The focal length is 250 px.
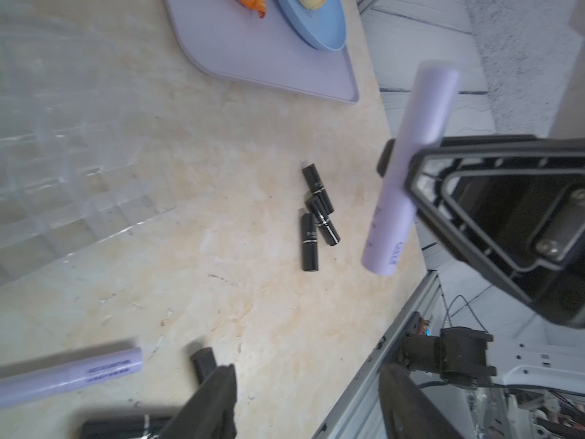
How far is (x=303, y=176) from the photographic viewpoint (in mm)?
368

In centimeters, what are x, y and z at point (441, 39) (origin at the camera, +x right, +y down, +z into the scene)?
(35.8, -40.1, 59.7)

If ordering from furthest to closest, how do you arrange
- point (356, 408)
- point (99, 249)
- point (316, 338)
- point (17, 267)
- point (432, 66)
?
point (356, 408), point (316, 338), point (99, 249), point (17, 267), point (432, 66)

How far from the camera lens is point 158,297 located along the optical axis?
0.678ft

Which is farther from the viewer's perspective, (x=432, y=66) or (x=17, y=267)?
(x=17, y=267)

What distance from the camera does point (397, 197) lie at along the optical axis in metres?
0.108

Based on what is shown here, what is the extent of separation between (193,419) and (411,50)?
0.797 meters

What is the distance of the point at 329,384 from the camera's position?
323mm

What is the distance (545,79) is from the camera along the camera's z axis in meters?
0.510

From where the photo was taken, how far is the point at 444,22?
58.7 centimetres

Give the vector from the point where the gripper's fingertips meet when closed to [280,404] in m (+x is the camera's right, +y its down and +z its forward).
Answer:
(-0.016, 0.138, 0.173)

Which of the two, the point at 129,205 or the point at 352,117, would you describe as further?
the point at 352,117

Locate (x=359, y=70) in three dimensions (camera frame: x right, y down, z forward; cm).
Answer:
(15.8, -32.1, 58.2)

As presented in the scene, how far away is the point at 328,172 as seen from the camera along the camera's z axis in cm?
41.5

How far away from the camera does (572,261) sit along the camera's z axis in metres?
0.092

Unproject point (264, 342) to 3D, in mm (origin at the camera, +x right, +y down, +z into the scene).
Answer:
(-30, 128, 267)

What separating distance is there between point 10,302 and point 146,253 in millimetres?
76

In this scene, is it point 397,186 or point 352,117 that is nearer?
point 397,186

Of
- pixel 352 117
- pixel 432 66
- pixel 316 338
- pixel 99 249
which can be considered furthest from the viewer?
pixel 352 117

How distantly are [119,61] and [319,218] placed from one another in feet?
0.872

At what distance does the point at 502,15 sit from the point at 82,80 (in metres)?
0.758

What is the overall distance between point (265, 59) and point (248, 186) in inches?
7.03

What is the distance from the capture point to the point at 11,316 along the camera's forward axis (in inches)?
5.99

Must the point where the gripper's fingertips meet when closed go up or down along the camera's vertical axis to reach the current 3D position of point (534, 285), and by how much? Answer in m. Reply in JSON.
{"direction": "up", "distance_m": 0.030}

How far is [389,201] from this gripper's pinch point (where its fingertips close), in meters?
0.077

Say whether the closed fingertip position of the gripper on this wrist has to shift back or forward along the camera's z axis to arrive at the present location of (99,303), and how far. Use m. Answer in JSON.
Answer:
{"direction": "forward", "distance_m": 0.088}

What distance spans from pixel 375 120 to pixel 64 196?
58.6cm
